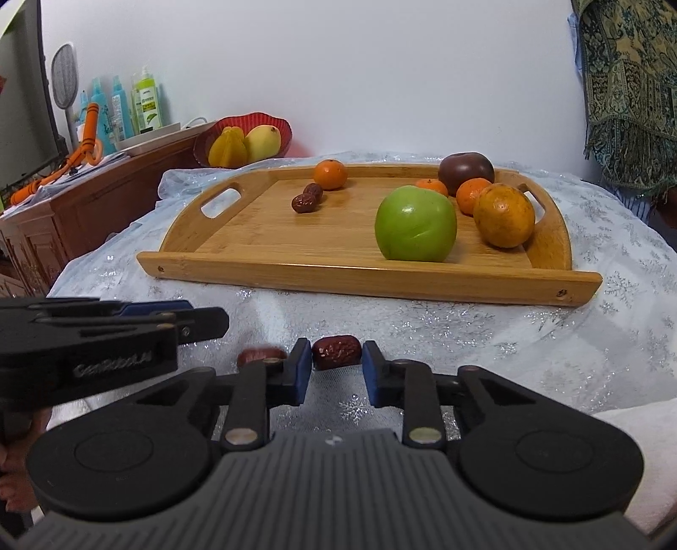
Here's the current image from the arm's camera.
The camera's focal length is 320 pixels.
When the dark purple-brown fruit at <461, 166> is dragged toward the photo's centre, which side of it leads, left or right?
Left
If a fog effect that thickens with distance were added to this image, which of the bright green apple or the dark purple-brown fruit at <461, 166> would look more washed out?
The dark purple-brown fruit
Would the dark purple-brown fruit at <461, 166> sit on the left once the photo is rotated through 180 degrees?
Yes
